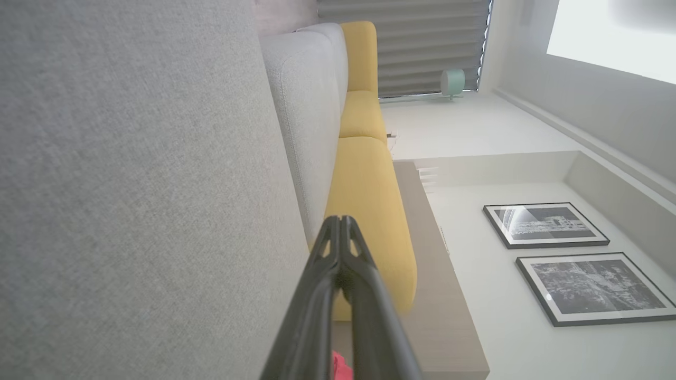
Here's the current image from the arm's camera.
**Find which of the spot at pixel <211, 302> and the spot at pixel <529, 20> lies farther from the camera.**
spot at pixel <529, 20>

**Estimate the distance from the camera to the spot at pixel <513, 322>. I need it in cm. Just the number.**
119.7

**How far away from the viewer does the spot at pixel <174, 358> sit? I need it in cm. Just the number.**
16.8

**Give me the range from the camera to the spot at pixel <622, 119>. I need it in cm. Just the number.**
178.6

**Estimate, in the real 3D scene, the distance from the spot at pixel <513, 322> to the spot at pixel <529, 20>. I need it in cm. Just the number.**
332.5

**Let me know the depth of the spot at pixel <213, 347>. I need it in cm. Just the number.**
20.6

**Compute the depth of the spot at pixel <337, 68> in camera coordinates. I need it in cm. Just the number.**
162.6

